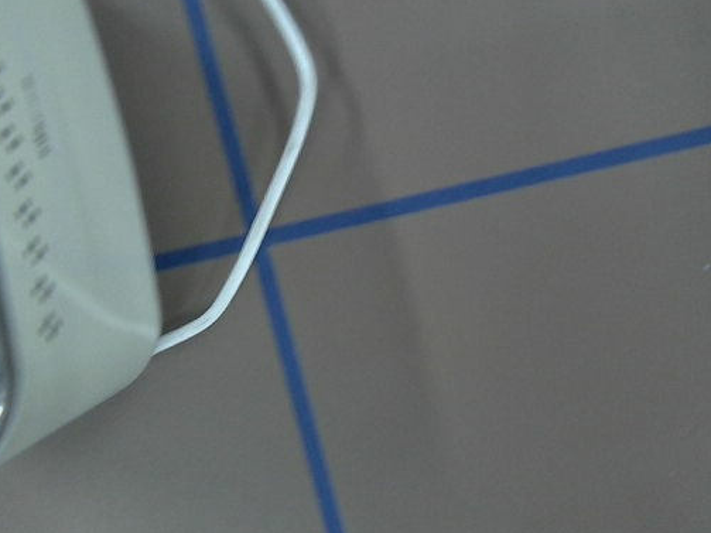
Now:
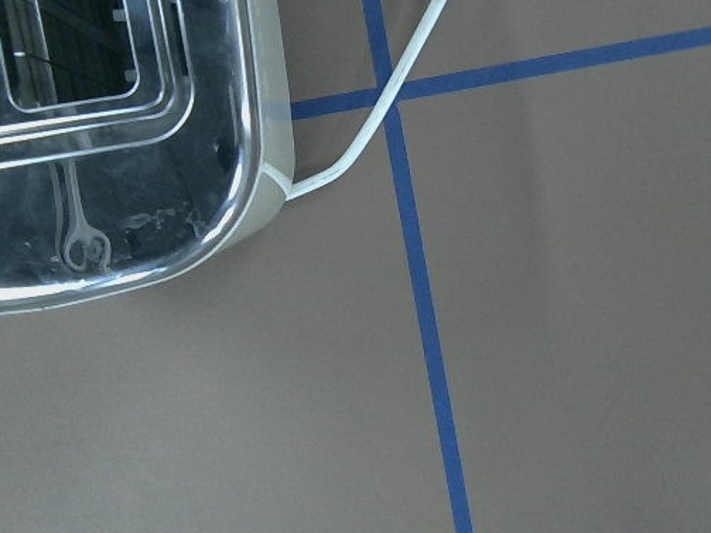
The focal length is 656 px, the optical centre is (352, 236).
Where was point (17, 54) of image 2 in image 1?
out of view
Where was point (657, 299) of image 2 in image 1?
[544, 431]
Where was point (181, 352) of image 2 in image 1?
[63, 509]
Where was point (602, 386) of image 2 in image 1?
[496, 525]
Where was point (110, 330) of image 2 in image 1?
out of view
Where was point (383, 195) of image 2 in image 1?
[258, 340]
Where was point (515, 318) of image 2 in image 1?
[399, 459]
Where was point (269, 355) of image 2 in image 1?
[151, 508]
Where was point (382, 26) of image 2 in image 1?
[246, 176]
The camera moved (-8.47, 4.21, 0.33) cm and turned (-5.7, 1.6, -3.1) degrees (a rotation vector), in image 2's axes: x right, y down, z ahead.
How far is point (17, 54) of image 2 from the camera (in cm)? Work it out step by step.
Same point in image 1: out of view, so can't triangulate
Depth ≈ 19.8 cm
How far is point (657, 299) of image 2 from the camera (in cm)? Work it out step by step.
Same point in image 1: (544, 431)
Lens distortion: small
Corrected for the turn = (544, 431) rotated by (5.7, -1.6, 3.1) degrees = (511, 370)
Parallax in x = 511 - 657 = -146 px
Pixels from centre = 511 - 352 = 159 px
Depth = (focal length * move right - pixels from centre * move ahead) / parallax = (656 * (-8.47) - 159 * 0.33) / (-146) = (-5556.32 - 52.47) / (-146) = -5608.79 / (-146) = 38.4 cm
